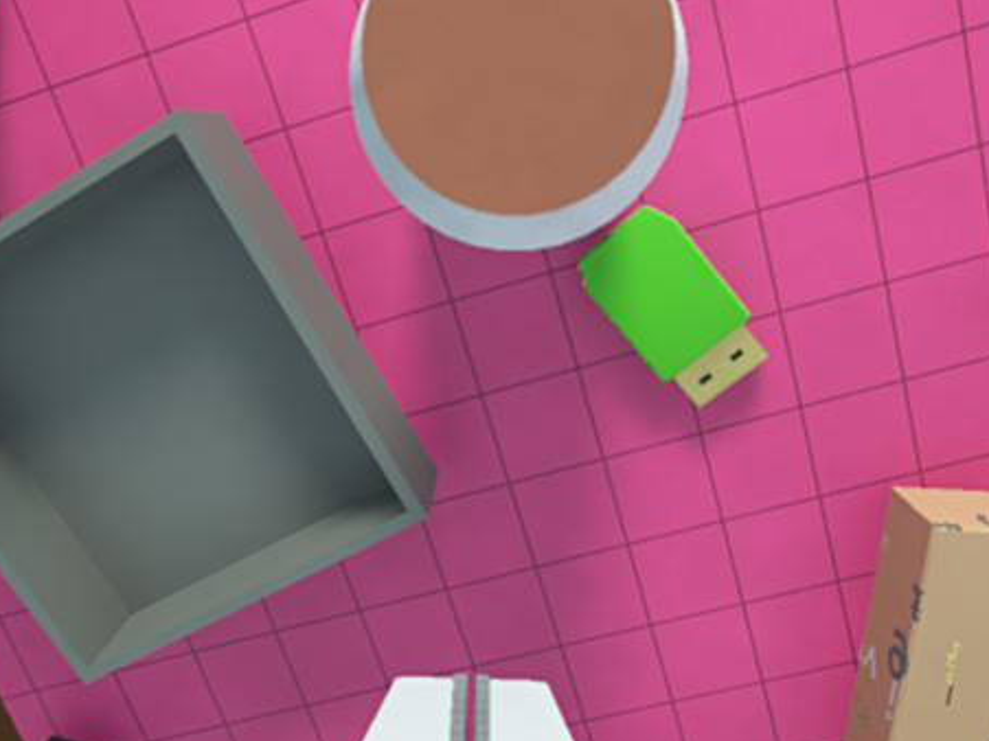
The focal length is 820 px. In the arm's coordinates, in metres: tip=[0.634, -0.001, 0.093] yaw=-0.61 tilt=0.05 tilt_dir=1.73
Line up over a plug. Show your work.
Plug: at (672, 305)
Going straight down, the gripper lands at: (493, 417)
Offset right in the image ≈ 0.040 m
Offset up in the image ≈ 0.032 m
Image right, in the arm's axes = (cos(yaw), sin(yaw)) = (cos(-0.61), sin(-0.61)) = (0.820, -0.573)
Image up, in the arm's axes = (-sin(yaw), cos(yaw)) = (0.573, 0.820)
Move = offset right * image right + offset up * image up = 0.040 * (0.820, -0.573) + 0.032 * (0.573, 0.820) = (0.051, 0.003) m
Goal = tip + move = (0.634, -0.001) + (0.051, 0.003) = (0.685, 0.002) m
Distance to move = sqrt(0.051^2 + 0.003^2) = 0.051 m
Lined up before the move (within 0.02 m)? 0.051 >= 0.02, so no
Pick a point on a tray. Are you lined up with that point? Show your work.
Tray: at (143, 397)
Going straight down, the gripper lands at: (493, 417)
Offset right in the image ≈ -0.089 m
Offset up in the image ≈ 0.003 m
Image right, in the arm's axes = (cos(yaw), sin(yaw)) = (cos(-0.61), sin(-0.61)) = (0.820, -0.573)
Image up, in the arm's axes = (-sin(yaw), cos(yaw)) = (0.573, 0.820)
Move = offset right * image right + offset up * image up = -0.089 * (0.820, -0.573) + 0.003 * (0.573, 0.820) = (-0.071, 0.053) m
Goal = tip + move = (0.634, -0.001) + (-0.071, 0.053) = (0.563, 0.052) m
Distance to move = sqrt((-0.071)^2 + 0.053^2) = 0.089 m
Lined up (within 0.02 m)? 0.089 >= 0.02, so no
